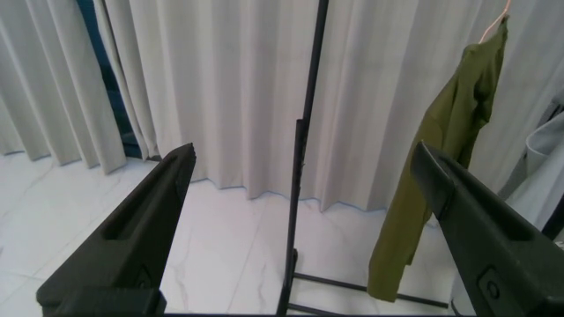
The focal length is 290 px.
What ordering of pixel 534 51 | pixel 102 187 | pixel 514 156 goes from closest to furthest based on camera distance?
1. pixel 534 51
2. pixel 514 156
3. pixel 102 187

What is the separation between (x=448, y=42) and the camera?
111.8 cm

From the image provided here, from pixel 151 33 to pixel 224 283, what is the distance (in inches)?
46.76

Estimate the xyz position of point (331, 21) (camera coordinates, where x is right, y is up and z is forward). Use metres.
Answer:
(0.212, 0.570, 1.174)

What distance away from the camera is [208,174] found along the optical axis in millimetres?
1716

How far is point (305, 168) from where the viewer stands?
1.550 m

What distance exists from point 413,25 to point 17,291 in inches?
71.86

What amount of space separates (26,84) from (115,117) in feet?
1.516

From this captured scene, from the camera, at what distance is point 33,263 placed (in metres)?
1.170

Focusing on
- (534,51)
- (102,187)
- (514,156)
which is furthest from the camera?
(102,187)

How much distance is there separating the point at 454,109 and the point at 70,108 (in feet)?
5.969

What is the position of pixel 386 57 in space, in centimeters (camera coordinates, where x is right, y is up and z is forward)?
(44.7, 43.1, 120.2)

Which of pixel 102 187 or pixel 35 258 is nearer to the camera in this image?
pixel 35 258

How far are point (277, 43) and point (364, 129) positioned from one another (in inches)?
22.55

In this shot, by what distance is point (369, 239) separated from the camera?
4.648ft

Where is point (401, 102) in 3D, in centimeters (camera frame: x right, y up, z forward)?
(53.9, 25.5, 127.1)

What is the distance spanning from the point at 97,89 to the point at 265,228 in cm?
118.2

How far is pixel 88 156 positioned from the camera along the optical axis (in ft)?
5.634

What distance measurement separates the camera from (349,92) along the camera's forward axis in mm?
1304

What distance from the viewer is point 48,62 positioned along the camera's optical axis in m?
1.458

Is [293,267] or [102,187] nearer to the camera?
[293,267]

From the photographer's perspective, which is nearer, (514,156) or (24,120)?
(514,156)

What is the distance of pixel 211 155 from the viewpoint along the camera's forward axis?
1.627 metres
